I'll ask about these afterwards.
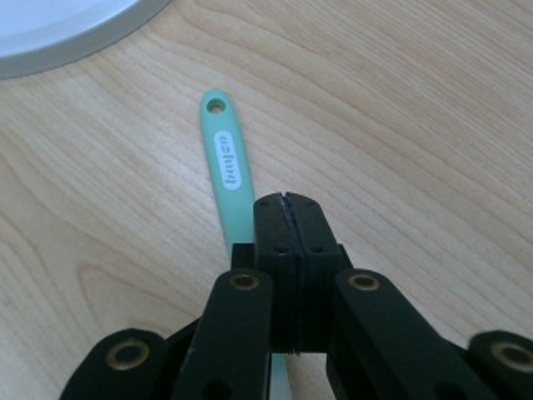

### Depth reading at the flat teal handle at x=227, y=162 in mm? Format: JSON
{"result_mm": 134}

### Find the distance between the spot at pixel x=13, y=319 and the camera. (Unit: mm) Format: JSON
{"result_mm": 119}

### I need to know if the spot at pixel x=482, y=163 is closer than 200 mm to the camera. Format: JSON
{"result": true}

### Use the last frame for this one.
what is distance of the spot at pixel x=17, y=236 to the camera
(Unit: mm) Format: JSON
{"result_mm": 128}

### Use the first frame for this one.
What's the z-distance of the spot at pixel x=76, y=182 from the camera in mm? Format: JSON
{"result_mm": 135}

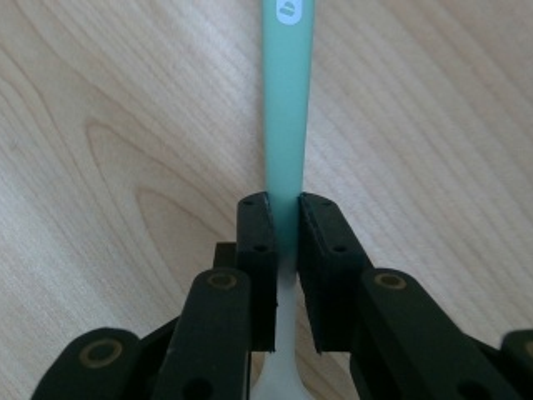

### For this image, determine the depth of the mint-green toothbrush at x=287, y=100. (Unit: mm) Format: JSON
{"result_mm": 87}

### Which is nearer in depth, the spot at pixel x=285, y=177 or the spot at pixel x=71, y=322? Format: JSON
{"result": "spot at pixel x=285, y=177"}

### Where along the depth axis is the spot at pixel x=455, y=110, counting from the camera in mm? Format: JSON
{"result_mm": 126}

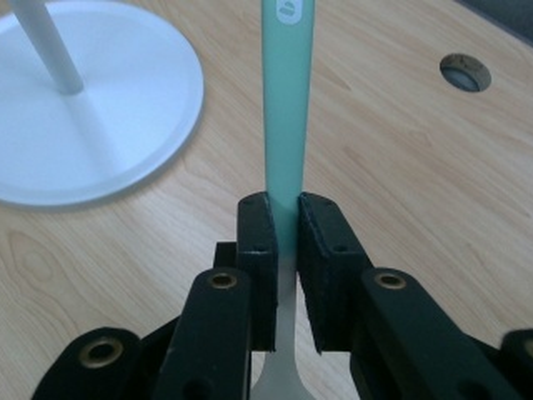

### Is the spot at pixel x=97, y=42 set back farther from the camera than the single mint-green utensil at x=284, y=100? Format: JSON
{"result": true}

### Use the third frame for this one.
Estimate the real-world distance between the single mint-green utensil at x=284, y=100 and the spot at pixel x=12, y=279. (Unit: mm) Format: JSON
{"result_mm": 226}

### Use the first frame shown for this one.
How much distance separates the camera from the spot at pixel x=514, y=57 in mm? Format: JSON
{"result_mm": 162}

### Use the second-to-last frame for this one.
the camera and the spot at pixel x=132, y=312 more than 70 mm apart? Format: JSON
{"result": true}

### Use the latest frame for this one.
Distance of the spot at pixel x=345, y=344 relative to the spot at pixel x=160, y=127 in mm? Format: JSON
{"result_mm": 229}

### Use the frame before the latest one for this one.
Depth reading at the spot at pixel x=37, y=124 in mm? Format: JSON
{"result_mm": 117}

